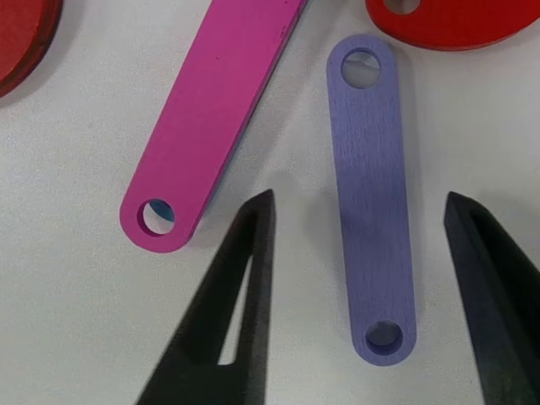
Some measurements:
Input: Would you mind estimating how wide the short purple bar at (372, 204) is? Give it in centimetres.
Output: Around 1.8 cm
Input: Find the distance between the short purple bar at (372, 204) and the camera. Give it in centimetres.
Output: Around 13.0 cm
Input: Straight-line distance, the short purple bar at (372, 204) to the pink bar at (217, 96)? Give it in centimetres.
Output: Around 4.7 cm
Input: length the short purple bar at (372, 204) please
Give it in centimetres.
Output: Around 8.7 cm
